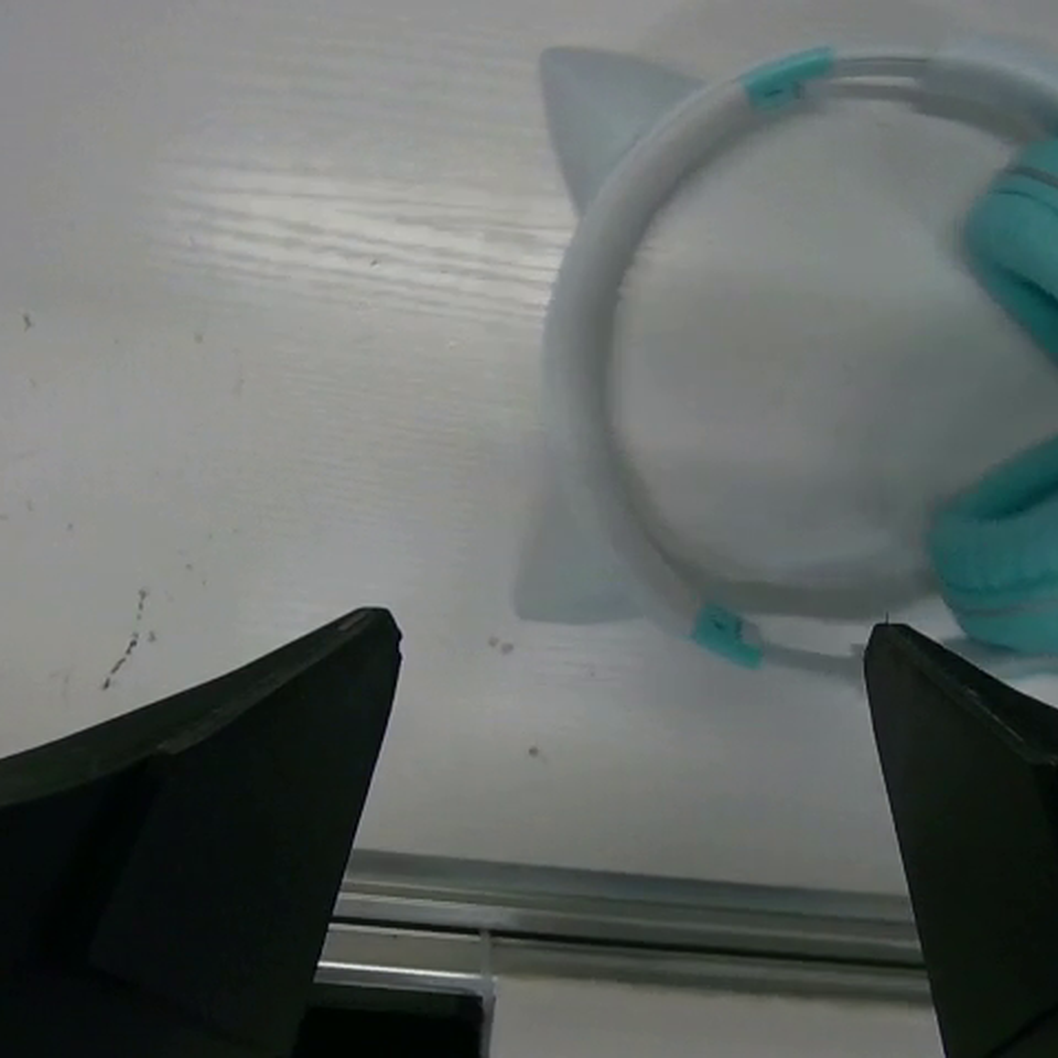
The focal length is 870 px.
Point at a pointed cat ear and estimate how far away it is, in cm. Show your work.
Position in the image: (605, 98)
Opposite edges: (542, 54), (633, 141)
Apparent size = √((633 − 542)² + (141 − 54)²) = 126 px
Physical size ≈ 3.5 cm
Distance = focal length × physical size ÷ apparent size = 870 × 3.5 ÷ 126 = 24.2 cm
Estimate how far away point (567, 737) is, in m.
0.299
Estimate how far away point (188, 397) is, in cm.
26.7
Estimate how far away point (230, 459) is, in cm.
27.3
